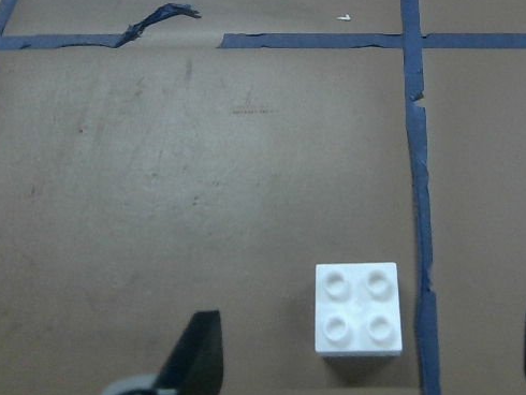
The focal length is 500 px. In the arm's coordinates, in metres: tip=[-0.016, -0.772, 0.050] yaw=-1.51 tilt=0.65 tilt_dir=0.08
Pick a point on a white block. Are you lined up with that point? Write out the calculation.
White block: at (356, 294)
Going straight down, the gripper lands at: (368, 335)
Error right in the picture ≈ -0.004 m
Error up in the picture ≈ 0.014 m
Picture right, in the arm's axes = (cos(yaw), sin(yaw)) = (cos(-1.51), sin(-1.51)) = (0.061, -0.998)
Picture up, in the arm's axes = (-sin(yaw), cos(yaw)) = (0.998, 0.061)
Move = error right × picture right + error up × picture up = -0.004 × (0.061, -0.998) + 0.014 × (0.998, 0.061) = (0.014, 0.005) m
New position = tip + move = (-0.016, -0.772) + (0.014, 0.005) = (-0.002, -0.767) m
Length of the move = √(0.014² + 0.005²) = 0.015 m
Lined up (within 0.02 m)? 0.015 < 0.02, so yes
